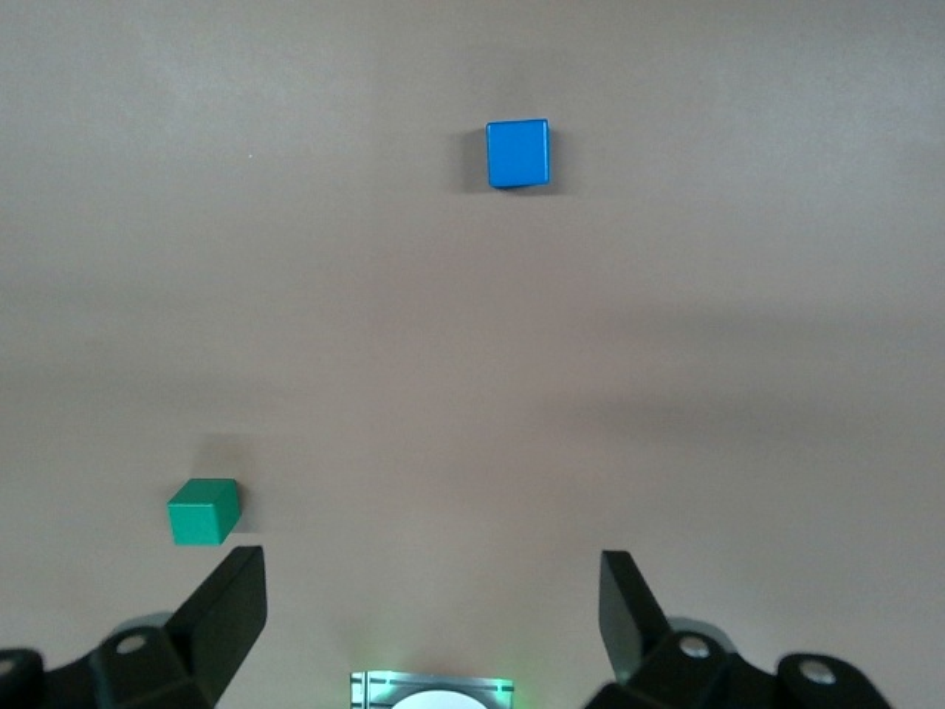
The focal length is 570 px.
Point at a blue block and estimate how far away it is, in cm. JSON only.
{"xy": [517, 144], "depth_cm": 45.5}
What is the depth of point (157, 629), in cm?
10.8
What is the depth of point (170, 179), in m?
0.512
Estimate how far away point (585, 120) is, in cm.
49.5
